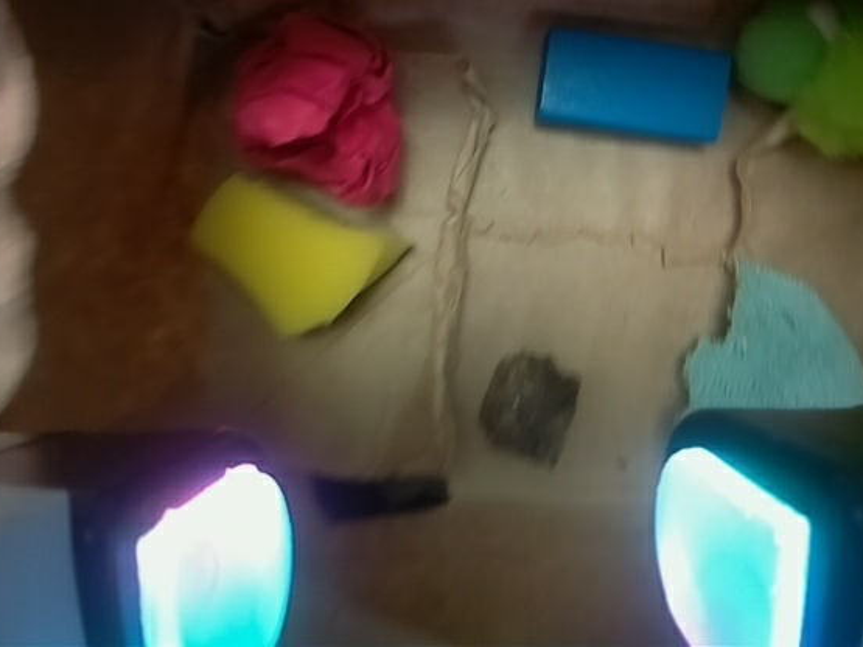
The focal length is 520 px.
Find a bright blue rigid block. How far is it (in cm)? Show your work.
Position in the image: (604, 83)
Endpoints: (542, 75), (726, 98)
Size in the image = √((726 − 542)² + (98 − 75)²) = 185 px
True size ≈ 6.1 cm
Depth = focal length × true size ÷ size in the image = 520 × 6.1 ÷ 185 = 17.1 cm
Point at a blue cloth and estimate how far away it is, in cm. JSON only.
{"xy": [787, 355], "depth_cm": 16.6}
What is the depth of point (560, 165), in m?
0.189
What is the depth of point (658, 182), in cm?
18.7
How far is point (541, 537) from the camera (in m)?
0.190
